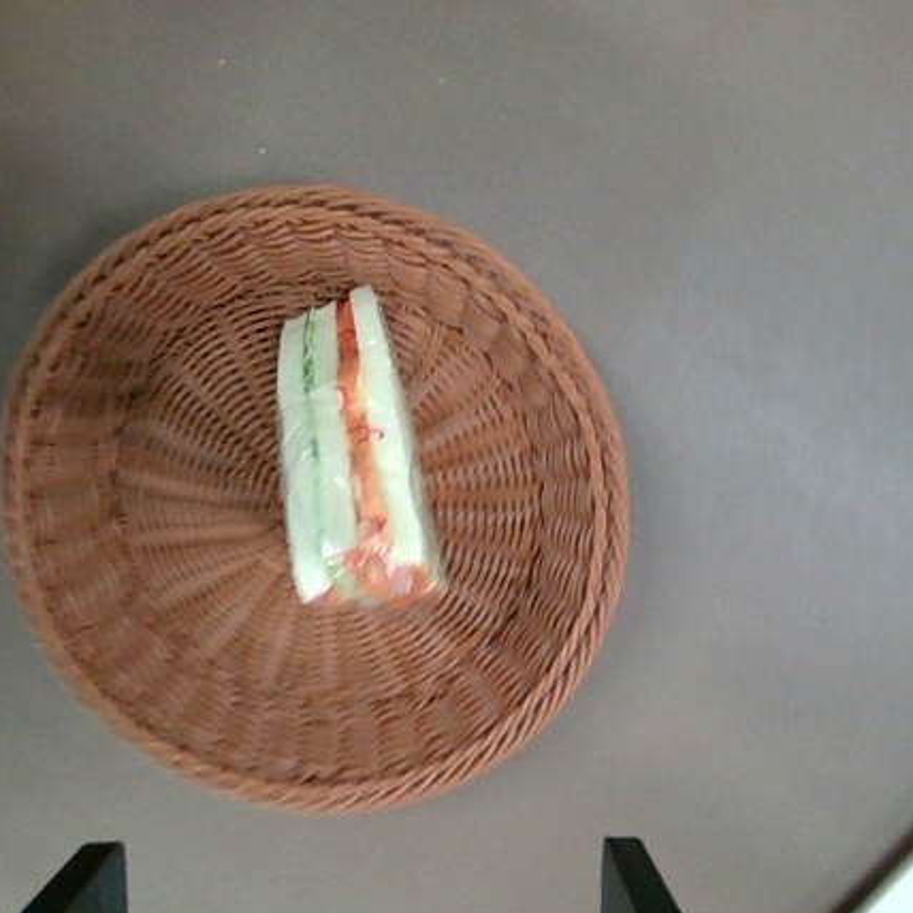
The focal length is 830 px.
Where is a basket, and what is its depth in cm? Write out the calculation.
Pixel: (152, 638)
Edges: (312, 190), (312, 809)
Apparent size = 809 − 190 = 619 px
Real size ≈ 28.8 cm
Distance from the camera = focal length × real size ÷ apparent size = 830 × 28.8 ÷ 619 = 38.6 cm
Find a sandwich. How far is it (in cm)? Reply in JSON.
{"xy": [350, 459], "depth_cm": 32.3}
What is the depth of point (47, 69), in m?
0.385
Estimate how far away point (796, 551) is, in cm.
42.9
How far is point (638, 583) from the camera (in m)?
0.435
